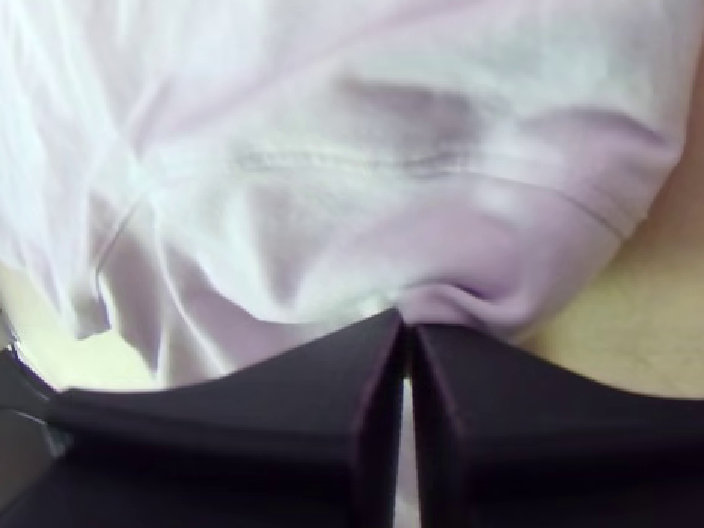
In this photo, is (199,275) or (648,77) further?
(199,275)

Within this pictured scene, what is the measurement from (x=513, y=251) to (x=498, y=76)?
31 millimetres

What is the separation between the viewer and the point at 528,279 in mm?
91

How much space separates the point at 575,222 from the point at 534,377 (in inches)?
1.39

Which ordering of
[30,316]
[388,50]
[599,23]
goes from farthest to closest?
[30,316]
[388,50]
[599,23]

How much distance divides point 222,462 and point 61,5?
0.17m

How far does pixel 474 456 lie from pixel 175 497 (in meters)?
0.03

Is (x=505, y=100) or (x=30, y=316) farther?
(x=30, y=316)

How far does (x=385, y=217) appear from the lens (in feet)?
0.35

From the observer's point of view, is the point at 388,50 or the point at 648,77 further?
the point at 388,50

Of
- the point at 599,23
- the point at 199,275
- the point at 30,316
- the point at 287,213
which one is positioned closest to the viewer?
the point at 599,23

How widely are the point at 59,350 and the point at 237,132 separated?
13.80 inches

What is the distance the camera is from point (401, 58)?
0.09 metres

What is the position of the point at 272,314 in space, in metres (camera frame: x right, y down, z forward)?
(-0.022, 0.014, 0.140)

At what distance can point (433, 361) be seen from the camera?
0.07 meters

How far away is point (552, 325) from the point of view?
4.41 inches

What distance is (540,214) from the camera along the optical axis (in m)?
0.09

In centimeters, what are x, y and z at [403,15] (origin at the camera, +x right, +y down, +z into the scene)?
(0.9, -4.4, 8.5)

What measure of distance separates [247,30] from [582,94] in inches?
2.87

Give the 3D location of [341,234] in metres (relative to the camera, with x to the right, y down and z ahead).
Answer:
(-0.002, -0.006, 0.115)

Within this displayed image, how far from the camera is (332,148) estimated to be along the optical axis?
10.6 centimetres

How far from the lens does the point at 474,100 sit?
0.282 feet

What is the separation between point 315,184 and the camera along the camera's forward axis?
114 millimetres
